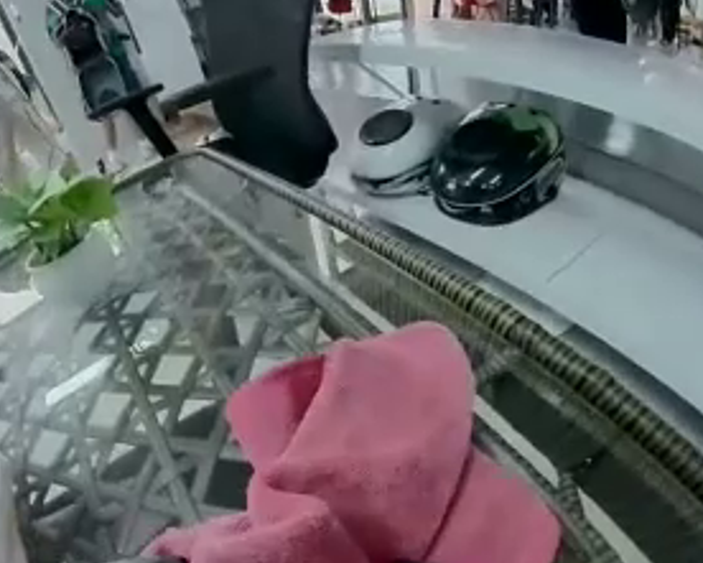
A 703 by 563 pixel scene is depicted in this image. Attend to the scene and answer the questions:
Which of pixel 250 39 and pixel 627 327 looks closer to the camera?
pixel 627 327

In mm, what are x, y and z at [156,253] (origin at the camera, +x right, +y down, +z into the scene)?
(-157, -28, 292)

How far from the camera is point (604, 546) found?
10.0cm

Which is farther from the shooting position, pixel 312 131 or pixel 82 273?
pixel 312 131

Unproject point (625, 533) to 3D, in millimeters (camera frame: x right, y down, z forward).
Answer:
(99, 79, 102)

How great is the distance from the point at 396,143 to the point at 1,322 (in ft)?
3.828

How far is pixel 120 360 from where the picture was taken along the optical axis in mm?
200

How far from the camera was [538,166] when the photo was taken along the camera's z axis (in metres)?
1.078

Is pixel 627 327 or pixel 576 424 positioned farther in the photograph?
pixel 627 327

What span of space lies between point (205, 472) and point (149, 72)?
4.273 m

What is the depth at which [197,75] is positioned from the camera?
366.1 centimetres

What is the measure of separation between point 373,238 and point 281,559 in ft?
0.646

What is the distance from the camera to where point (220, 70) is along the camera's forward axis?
1.103m

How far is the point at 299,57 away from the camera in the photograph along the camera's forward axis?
35.14 inches

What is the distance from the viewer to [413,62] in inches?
36.15

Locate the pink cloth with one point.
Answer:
[352,508]

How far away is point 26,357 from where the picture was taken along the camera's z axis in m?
0.215

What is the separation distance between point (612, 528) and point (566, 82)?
0.792 meters
